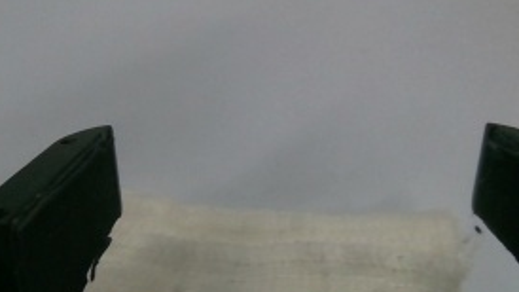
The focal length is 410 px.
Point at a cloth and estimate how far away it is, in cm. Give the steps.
Pixel: (218, 275)
Endpoints: (97, 272), (465, 272)
Apparent size = 465 - 97 = 368 px
Physical size ~ 13.8 cm
Depth = focal length * physical size / apparent size = 410 * 13.8 / 368 = 15.4 cm
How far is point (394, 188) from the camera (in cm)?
17.4
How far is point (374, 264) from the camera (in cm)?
15.6
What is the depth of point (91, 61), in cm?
19.8
